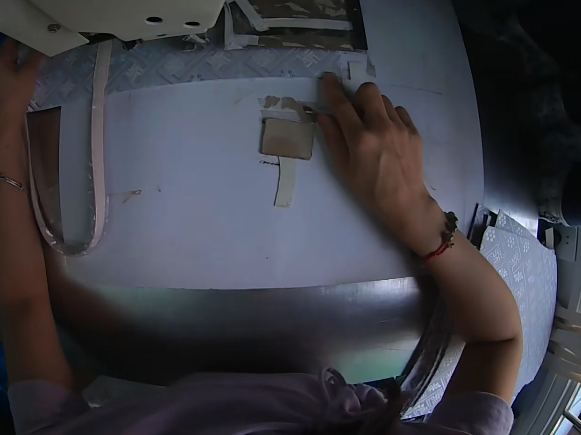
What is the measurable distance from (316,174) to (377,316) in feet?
0.586

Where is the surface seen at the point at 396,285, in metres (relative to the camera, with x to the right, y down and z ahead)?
(0.125, 0.078, 0.312)

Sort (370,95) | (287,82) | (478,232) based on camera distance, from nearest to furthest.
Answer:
(370,95) < (287,82) < (478,232)

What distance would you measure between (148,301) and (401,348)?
31.3cm

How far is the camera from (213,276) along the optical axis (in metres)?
0.283

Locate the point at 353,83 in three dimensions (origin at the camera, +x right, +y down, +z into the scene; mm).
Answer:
(70, -139, 275)

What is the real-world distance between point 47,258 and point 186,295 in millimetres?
192

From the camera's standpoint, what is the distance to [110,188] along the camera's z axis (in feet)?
0.849

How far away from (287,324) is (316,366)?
0.232 feet

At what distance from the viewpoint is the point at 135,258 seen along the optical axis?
0.272 m

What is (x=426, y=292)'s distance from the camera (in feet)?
1.040

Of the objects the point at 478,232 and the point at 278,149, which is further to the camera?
the point at 478,232

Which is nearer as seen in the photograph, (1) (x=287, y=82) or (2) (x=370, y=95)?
(2) (x=370, y=95)

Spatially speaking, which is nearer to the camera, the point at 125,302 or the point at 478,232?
the point at 125,302

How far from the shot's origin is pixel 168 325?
279 millimetres

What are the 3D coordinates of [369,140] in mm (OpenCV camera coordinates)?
(70, -66, 236)

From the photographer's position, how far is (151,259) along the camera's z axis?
0.900 feet

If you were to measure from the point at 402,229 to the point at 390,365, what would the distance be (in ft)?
0.654

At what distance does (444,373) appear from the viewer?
1.017 ft

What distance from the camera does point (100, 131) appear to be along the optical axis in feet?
0.805

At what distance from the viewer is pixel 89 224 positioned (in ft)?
0.802

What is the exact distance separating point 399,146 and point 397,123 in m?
0.023

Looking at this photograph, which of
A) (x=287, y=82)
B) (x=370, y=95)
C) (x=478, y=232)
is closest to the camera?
(x=370, y=95)
